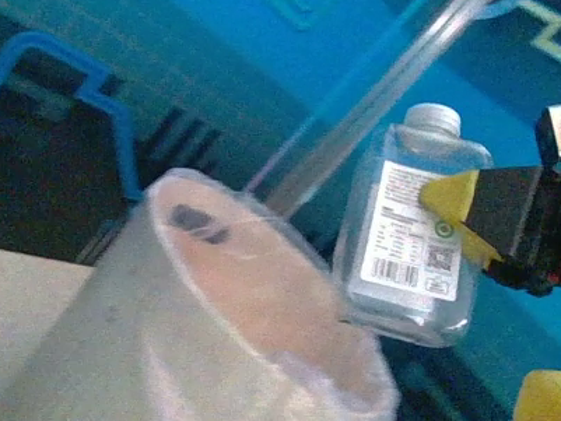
Using screen coordinates where y increases downward, is the dy needed to move a cursor from the white cap at <437, 116> to the white-capped bottle at <402, 270> positive or negative?
1. negative
2. positive
Answer:
2. positive
After giving the photo a quarter turn to the left, is the gripper above or below the white cap at <437, 116>?
1. below
2. above
Answer:
1. below
